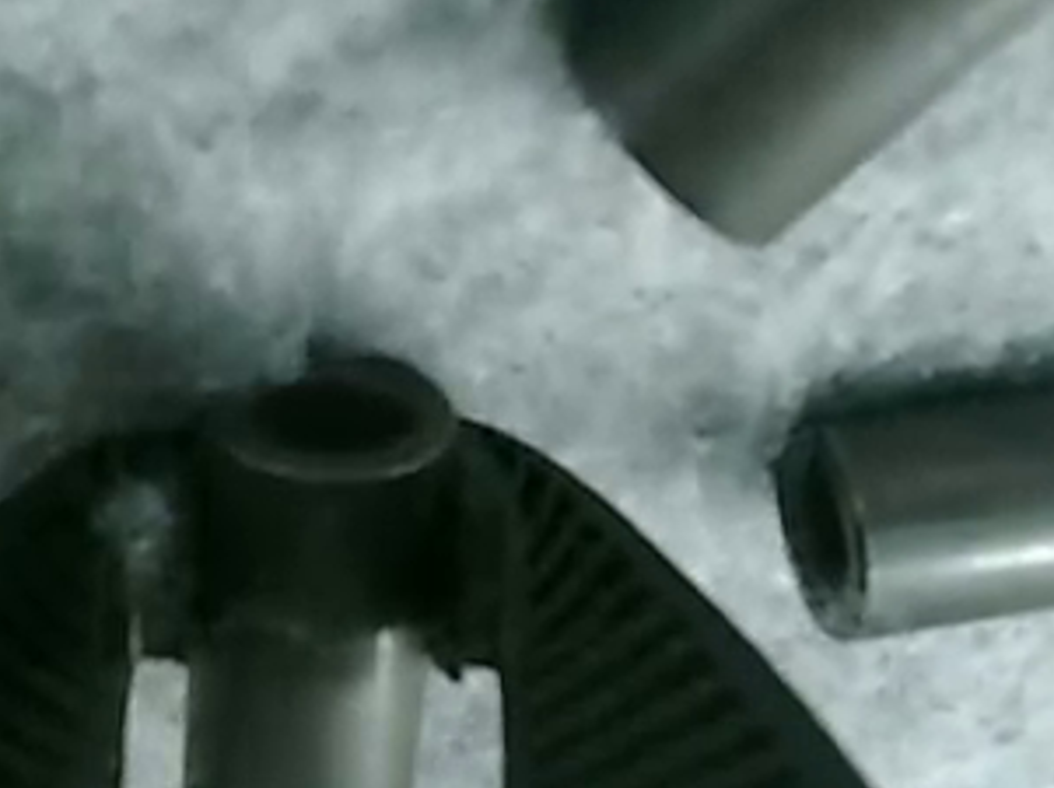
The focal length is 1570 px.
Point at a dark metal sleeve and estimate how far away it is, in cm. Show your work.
Pixel: (940, 509)
Endpoints: (1008, 390), (1043, 608)
Size in pixels = √((1043 - 1008)² + (608 - 390)²) = 221 px
Actual size ≈ 1.7 cm
Depth = focal length × actual size / size in pixels = 1570 × 1.7 / 221 = 12.1 cm
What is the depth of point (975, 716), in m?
0.16
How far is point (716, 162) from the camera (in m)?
0.09
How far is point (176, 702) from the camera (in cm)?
13.5
